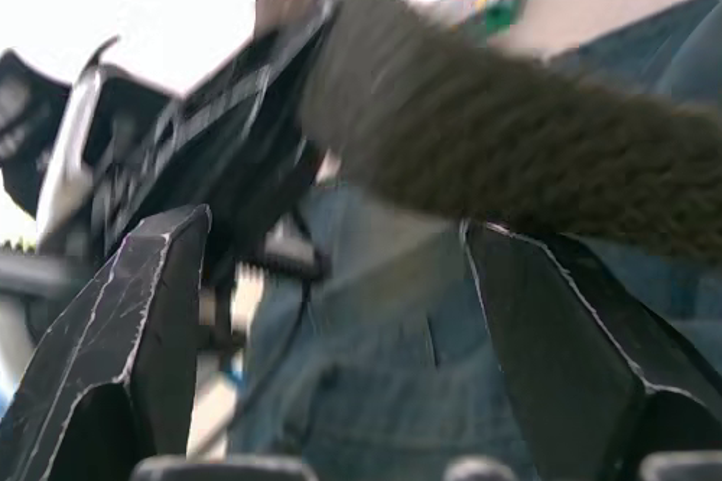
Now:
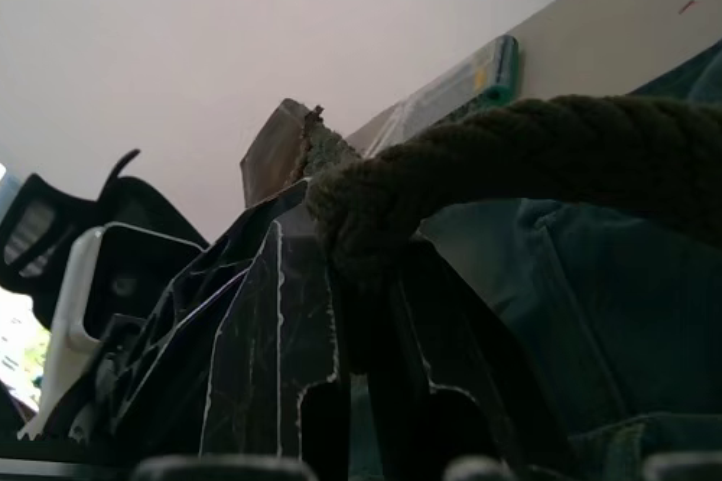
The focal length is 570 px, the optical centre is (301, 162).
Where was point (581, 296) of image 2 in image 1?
hidden
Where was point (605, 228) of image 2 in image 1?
hidden
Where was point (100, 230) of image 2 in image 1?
[104, 83]
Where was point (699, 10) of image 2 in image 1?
out of view
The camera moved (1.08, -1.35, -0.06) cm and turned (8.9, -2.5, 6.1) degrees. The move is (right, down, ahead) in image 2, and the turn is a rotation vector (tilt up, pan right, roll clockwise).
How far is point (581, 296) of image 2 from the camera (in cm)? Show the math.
In image 1: hidden, so can't triangulate
Estimated depth: about 28.1 cm
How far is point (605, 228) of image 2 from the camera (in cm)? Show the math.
In image 1: hidden, so can't triangulate
Estimated depth: about 29.3 cm
